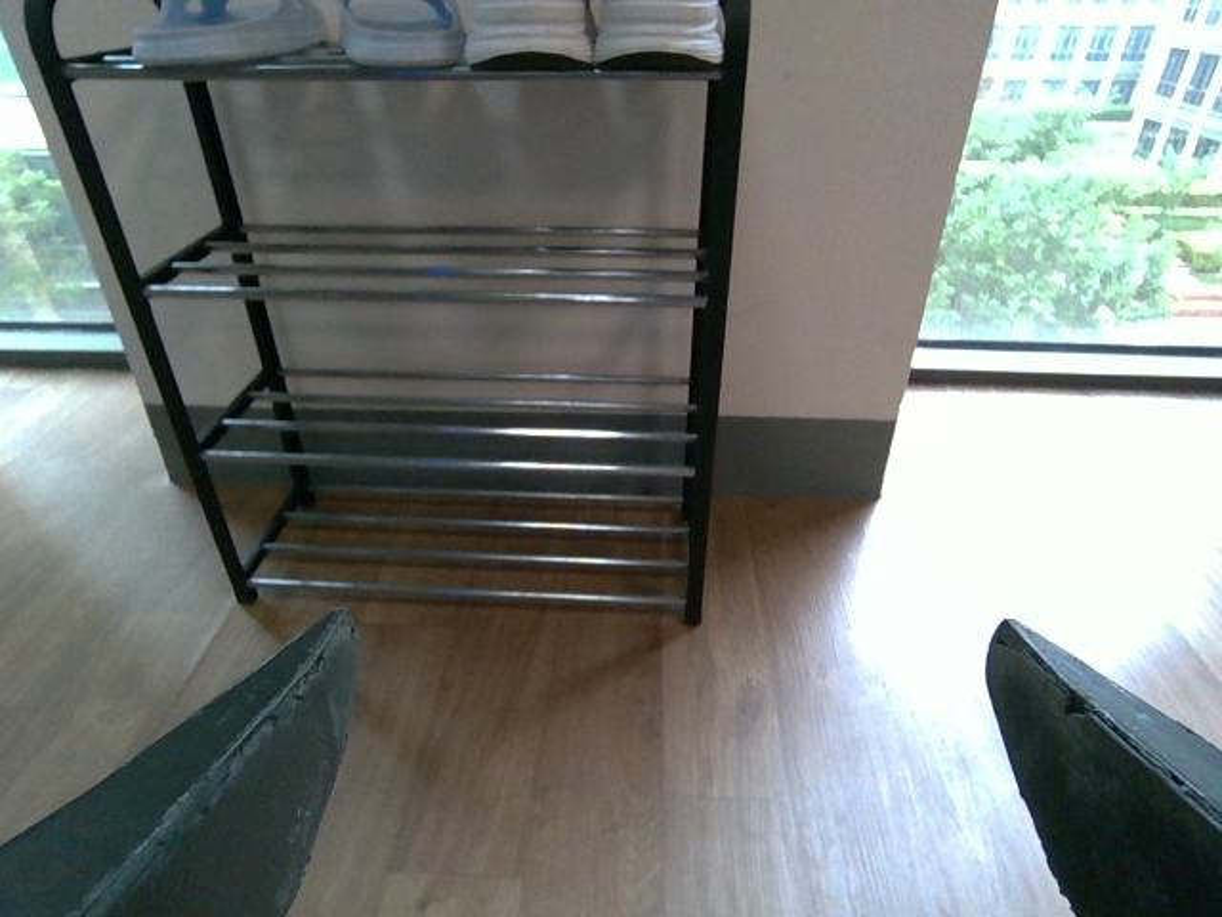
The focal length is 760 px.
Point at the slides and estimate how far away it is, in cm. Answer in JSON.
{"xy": [228, 29], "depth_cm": 53.8}
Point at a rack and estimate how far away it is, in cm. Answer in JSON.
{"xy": [711, 308], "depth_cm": 64.2}
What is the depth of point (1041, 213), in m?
1.156
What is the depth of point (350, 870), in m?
0.590
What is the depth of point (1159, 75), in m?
1.057
